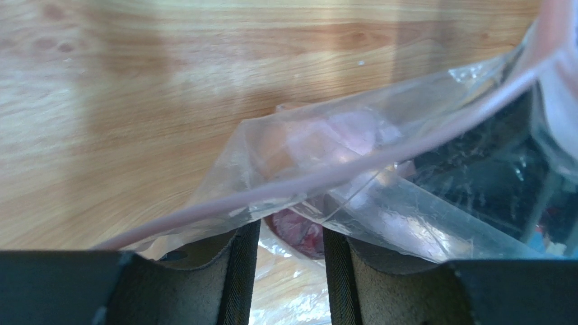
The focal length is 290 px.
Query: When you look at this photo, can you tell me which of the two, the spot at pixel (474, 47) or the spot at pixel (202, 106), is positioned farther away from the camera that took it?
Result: the spot at pixel (474, 47)
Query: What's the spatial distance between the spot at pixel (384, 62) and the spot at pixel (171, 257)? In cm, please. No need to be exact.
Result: 17 centimetres
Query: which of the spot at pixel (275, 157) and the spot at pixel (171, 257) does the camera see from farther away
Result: the spot at pixel (275, 157)
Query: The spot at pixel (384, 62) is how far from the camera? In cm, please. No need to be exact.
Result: 19 centimetres
